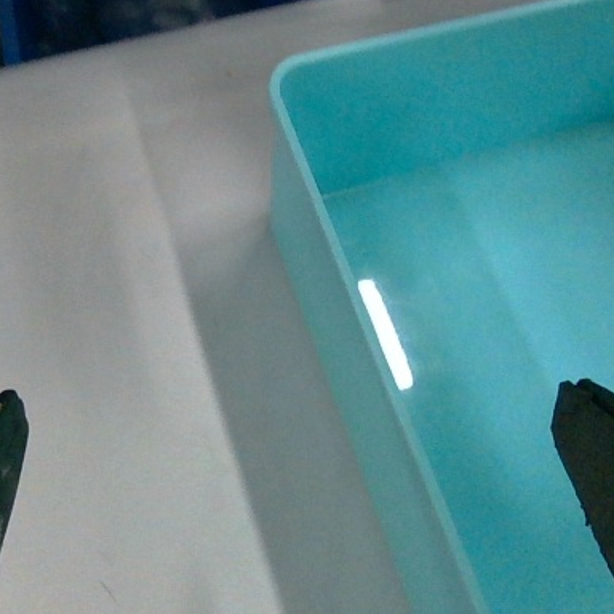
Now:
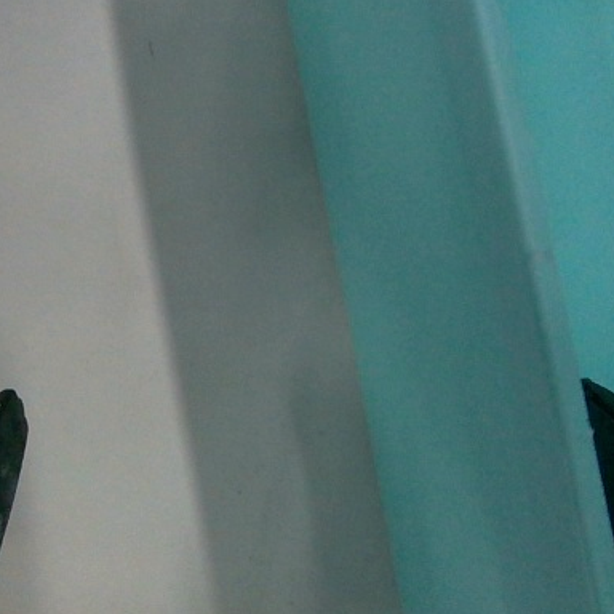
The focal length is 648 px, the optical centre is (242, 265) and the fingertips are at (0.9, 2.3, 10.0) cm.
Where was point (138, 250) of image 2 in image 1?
[227, 451]
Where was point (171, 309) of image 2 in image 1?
[254, 486]
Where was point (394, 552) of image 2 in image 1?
out of view
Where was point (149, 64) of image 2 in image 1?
[216, 332]
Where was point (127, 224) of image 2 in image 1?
[217, 436]
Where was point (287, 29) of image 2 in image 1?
[295, 304]
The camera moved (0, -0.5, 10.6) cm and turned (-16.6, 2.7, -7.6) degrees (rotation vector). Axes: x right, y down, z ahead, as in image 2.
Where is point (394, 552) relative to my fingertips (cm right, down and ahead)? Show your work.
Same point in image 1: out of view, so can't triangulate
Depth by eye: about 14.4 cm
Right of the camera = (x - centre x) * depth / focal length = (394 - 242) * 14.4 / 648 = 3.4 cm
Down from the camera = (y - centre y) * depth / focal length = (552 - 265) * 14.4 / 648 = 6.4 cm
From the fingertips = (right, down, depth) - fingertips = (3.4, 6.4, 14.4) - (0.9, 2.3, 10.0) = (2.5, 4.1, 4.4) cm
Between the fingers? no
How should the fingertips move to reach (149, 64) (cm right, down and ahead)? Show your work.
Same point in image 1: (216, 332)
Lens distortion: small
Without the rotation = (216, 332) rotated by (16.6, -2.7, 7.6) degrees = (189, 137)
Disparity in y = 137 - 64 = 73 px
Pixels from centre = 137 - 265 = -128 px
Depth = (focal length * move down - pixels from centre * move ahead) / disparity = (648 * (-0.5) - (-128) * 10.6) / 73 = (-324 - (-1356.8)) / 73 = 1032.8 / 73 = 14.1 cm
Right of the camera = (x - centre x) * depth / focal length = (149 - 242) * 14.1 / 648 = -2.0 cm
Down from the camera = (y - centre y) * depth / focal length = (64 - 265) * 14.1 / 648 = -4.4 cm
From the fingertips = (right, down, depth) - fingertips = (-2.0, -4.4, 14.1) - (0.9, 2.3, 10.0) = (-2.9, -6.7, 4.1) cm
Between the fingers? no
